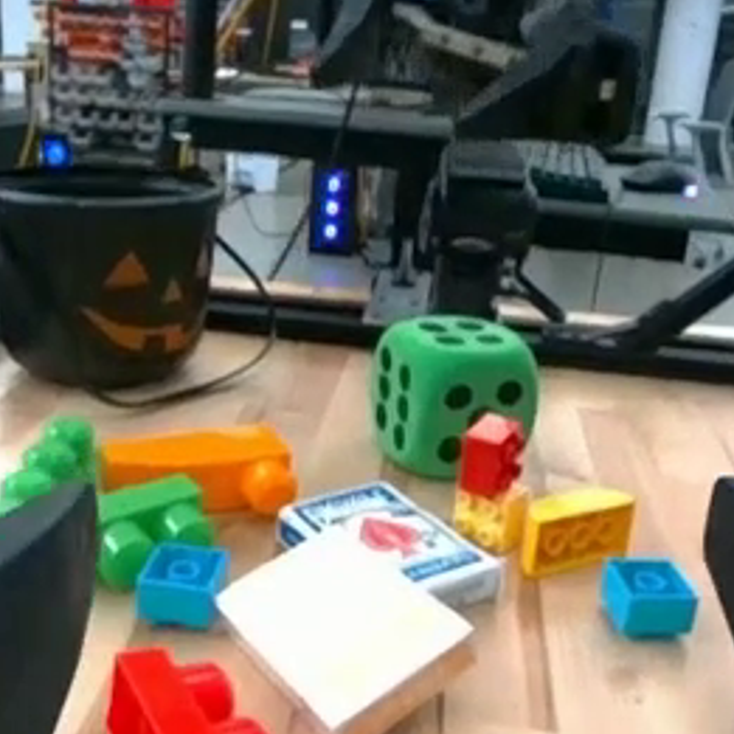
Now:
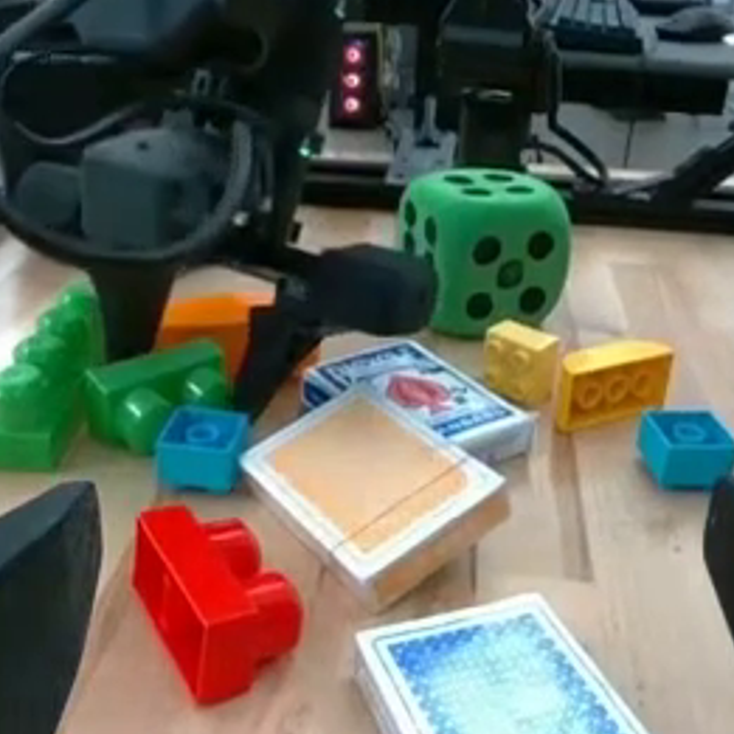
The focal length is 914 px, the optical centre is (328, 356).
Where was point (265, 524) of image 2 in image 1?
[239, 667]
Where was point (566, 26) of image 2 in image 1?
[537, 176]
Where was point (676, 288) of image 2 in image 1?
[639, 435]
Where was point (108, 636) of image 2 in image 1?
out of view
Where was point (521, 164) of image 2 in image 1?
[493, 309]
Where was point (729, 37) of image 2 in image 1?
[689, 189]
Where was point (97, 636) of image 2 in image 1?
out of view
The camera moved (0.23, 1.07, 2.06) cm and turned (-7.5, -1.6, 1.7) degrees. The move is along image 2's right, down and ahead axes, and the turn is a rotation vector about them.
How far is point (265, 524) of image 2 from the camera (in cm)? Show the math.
Same point in image 1: (239, 667)
Lens distortion: small
Without the rotation = (239, 667) rotated by (7.5, 1.6, -1.7) degrees = (275, 540)
Shift in y = 540 − 524 = 16 px
Pixels from centre = 540 − 356 = 184 px
Depth = (focal length × move down − pixels from centre × move ahead) / shift = (914 × 1.07 − 184 × 2.06) / 16 = (977.98 − 379.04) / 16 = 598.94 / 16 = 37.4 cm
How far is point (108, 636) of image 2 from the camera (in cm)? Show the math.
Same point in image 1: out of view, so can't triangulate
Depth ≈ 31.2 cm
